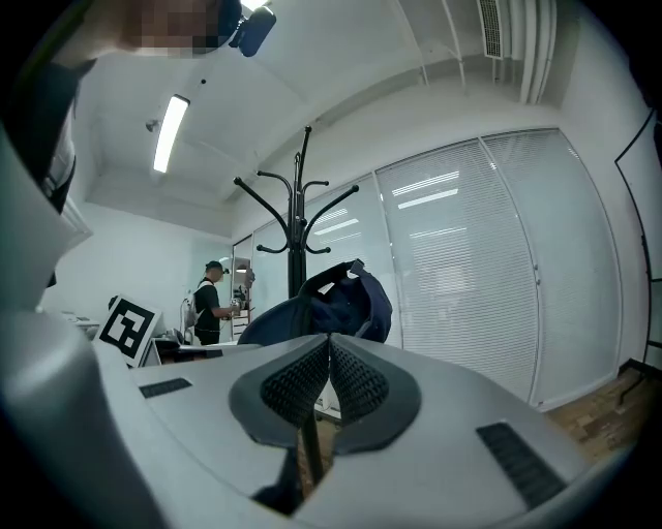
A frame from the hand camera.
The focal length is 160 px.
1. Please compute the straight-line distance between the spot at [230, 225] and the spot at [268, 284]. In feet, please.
7 ft
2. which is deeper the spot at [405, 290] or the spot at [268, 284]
the spot at [268, 284]
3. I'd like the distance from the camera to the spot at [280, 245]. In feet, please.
7 ft
